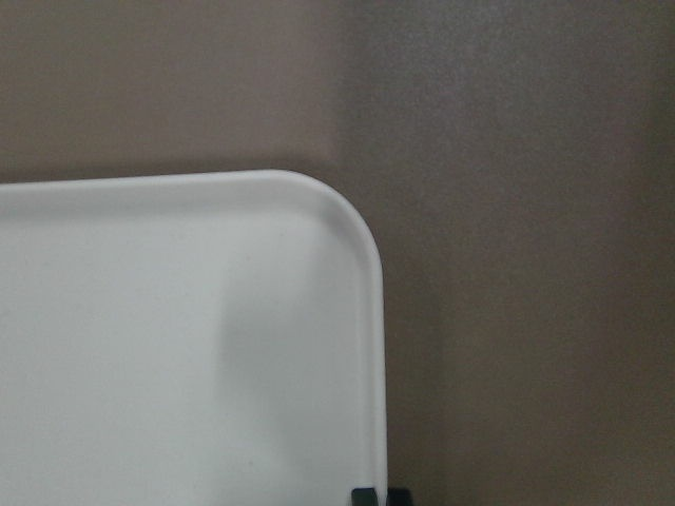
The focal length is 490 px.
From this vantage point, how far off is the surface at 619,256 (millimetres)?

It's 147 mm away.

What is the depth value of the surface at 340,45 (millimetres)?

Estimated at 159 mm.

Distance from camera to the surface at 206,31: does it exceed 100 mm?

yes

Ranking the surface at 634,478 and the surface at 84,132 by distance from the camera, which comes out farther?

That would be the surface at 84,132.

